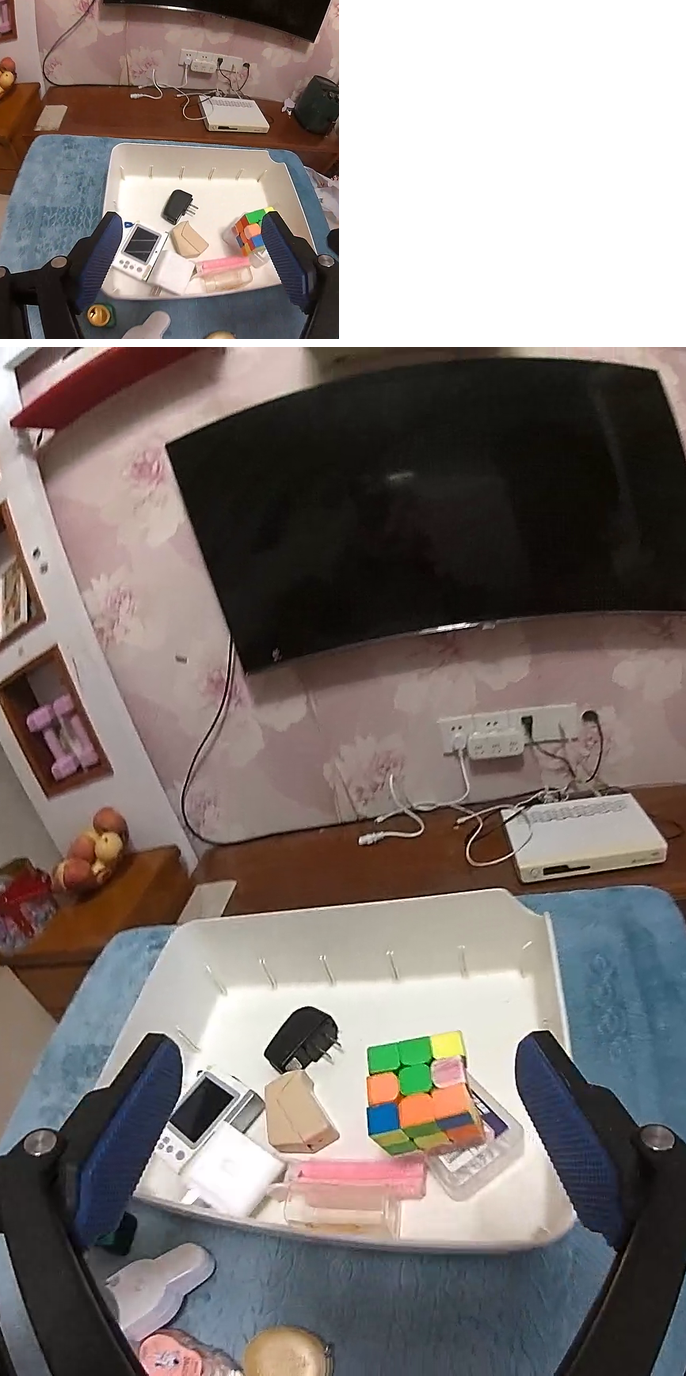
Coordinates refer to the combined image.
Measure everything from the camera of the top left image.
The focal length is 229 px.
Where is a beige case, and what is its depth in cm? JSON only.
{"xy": [187, 238], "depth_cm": 33.9}
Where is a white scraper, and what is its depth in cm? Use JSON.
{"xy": [144, 338], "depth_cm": 22.5}
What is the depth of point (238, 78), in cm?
119.3
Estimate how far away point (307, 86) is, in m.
1.158
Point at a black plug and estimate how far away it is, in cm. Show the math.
Location: (176, 206)
Opposite edges: (172, 224), (188, 193)
Span in the image = sqrt((188 - 172)**2 + (224 - 193)**2) = 35 px
Physical span ~ 6.0 cm
Depth = focal length * physical span / span in the image = 229 * 6.0 / 35 = 39.3 cm
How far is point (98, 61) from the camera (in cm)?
101.0
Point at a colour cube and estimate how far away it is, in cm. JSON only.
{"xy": [249, 228], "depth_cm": 30.2}
